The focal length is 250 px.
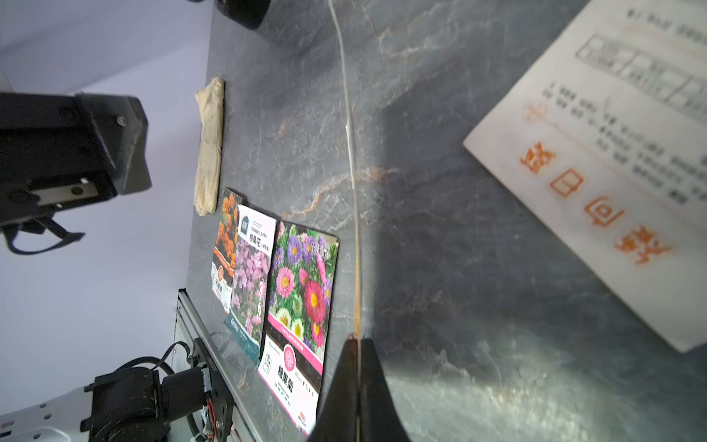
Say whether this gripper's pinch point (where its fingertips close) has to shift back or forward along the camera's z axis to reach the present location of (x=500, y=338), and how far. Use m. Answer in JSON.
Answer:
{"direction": "forward", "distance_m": 0.030}

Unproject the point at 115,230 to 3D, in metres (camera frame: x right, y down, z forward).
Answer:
(-0.534, 0.032, 0.551)

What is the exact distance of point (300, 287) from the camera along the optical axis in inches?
9.99

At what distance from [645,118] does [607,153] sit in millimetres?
15

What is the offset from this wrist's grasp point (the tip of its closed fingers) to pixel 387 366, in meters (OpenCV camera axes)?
(0.022, 0.048, 0.078)

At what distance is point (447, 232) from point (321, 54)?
0.212m

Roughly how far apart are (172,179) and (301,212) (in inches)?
20.69

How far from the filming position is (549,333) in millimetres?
112

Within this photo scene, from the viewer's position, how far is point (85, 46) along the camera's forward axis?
0.486m

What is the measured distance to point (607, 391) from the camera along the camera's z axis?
0.098m

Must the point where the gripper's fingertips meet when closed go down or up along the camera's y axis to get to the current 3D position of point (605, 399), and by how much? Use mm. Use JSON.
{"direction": "down", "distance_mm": 18}

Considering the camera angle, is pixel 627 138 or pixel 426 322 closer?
pixel 627 138

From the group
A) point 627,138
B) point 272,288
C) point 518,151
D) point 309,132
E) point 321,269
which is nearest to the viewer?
point 627,138

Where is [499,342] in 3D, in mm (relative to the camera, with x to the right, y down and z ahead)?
(73, 60, 126)

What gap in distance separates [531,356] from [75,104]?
290mm

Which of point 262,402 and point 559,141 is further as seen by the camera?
point 262,402

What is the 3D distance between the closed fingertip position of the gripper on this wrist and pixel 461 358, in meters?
0.077

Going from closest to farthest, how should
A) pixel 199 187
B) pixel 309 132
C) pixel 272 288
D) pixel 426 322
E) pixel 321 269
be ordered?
pixel 426 322 → pixel 321 269 → pixel 309 132 → pixel 272 288 → pixel 199 187

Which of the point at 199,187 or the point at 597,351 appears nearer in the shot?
the point at 597,351

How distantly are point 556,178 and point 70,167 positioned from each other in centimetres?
27.4

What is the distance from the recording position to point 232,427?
0.365 meters

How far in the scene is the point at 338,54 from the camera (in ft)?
0.762

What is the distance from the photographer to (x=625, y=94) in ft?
0.326

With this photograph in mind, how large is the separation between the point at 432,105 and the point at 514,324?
12.6 cm

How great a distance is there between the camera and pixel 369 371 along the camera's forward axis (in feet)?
0.246

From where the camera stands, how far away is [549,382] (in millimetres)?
111

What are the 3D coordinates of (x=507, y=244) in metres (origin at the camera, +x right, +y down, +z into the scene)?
(0.078, 0.014, 0.126)
